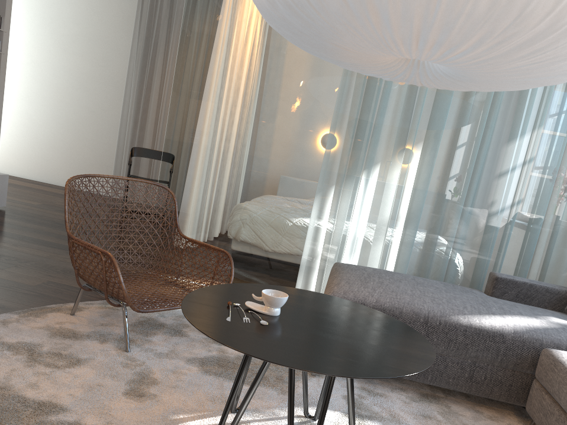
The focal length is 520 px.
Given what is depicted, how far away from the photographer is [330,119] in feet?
11.4

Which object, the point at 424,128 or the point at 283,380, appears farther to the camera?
the point at 424,128

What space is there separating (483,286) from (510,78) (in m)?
1.71

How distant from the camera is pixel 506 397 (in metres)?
2.31

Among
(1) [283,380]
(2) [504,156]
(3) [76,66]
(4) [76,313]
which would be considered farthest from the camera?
(3) [76,66]

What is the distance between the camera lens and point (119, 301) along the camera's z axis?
2.38 m

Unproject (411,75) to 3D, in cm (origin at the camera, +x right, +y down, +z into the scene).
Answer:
(58, -62, 243)

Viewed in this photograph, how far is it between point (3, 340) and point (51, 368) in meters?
0.33

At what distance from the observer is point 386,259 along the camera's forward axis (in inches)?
137

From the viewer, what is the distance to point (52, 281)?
313 cm

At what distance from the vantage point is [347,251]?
3517 millimetres

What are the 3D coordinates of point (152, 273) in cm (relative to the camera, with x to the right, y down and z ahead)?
(-74, 35, 295)

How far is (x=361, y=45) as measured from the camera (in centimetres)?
203

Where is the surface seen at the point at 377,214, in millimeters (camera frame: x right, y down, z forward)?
(625, 17, 3467)

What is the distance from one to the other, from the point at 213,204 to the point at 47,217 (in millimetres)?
2220

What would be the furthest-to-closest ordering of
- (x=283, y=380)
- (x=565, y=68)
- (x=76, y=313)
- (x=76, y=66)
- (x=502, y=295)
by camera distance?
(x=76, y=66) > (x=502, y=295) > (x=76, y=313) > (x=283, y=380) > (x=565, y=68)

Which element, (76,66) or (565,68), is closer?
(565,68)

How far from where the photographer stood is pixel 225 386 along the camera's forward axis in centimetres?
214

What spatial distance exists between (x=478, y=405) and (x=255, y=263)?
5.67 ft

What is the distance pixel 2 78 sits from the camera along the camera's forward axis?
5.23 m

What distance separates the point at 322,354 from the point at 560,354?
1.27 m

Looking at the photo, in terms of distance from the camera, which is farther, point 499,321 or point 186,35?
point 186,35

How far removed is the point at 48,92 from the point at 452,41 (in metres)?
6.67
